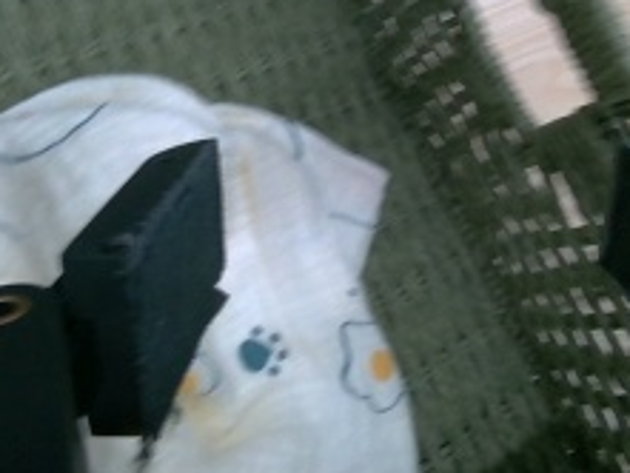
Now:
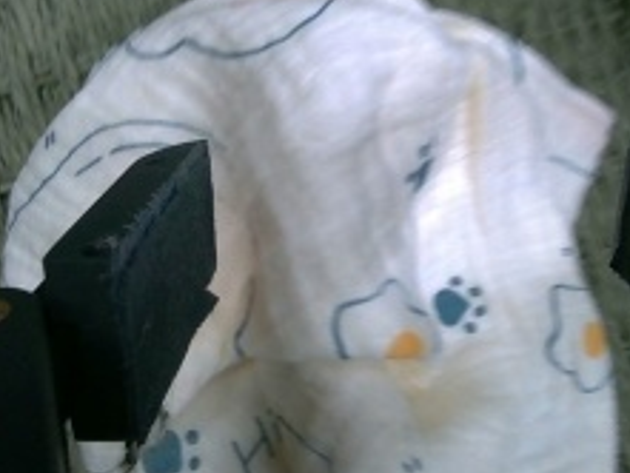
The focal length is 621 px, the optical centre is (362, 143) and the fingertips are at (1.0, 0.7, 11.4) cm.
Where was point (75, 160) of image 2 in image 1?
out of view
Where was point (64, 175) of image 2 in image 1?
out of view
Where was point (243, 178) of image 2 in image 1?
[36, 259]
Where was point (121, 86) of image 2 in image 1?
out of view
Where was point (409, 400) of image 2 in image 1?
[208, 439]
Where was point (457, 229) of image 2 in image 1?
[251, 285]
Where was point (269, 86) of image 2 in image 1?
[49, 181]
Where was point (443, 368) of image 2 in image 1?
[246, 409]
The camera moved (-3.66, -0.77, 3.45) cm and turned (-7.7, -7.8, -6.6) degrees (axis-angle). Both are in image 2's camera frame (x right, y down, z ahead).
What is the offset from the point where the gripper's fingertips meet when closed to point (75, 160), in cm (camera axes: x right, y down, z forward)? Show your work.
Match in image 1: out of view, so can't triangulate
Depth by eye ≈ 13.7 cm
Right of the camera = (x − centre x) × depth ÷ focal length = (75 − 362) × 13.7 ÷ 621 = -6.3 cm
Down from the camera = (y − centre y) × depth ÷ focal length = (160 − 143) × 13.7 ÷ 621 = 0.4 cm
Offset = (right, down, depth) − fingertips = (-6.3, 0.4, 13.7) − (1.0, 0.7, 11.4) = (-7.3, -0.3, 2.3) cm
Between the fingers? no
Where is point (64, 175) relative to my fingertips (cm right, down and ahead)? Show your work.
Match in image 1: out of view, so can't triangulate
Depth by eye ≈ 13.7 cm
Right of the camera = (x − centre x) × depth ÷ focal length = (64 − 362) × 13.7 ÷ 621 = -6.6 cm
Down from the camera = (y − centre y) × depth ÷ focal length = (175 − 143) × 13.7 ÷ 621 = 0.7 cm
Offset = (right, down, depth) − fingertips = (-6.6, 0.7, 13.7) − (1.0, 0.7, 11.4) = (-7.6, 0.0, 2.3) cm
Between the fingers? no
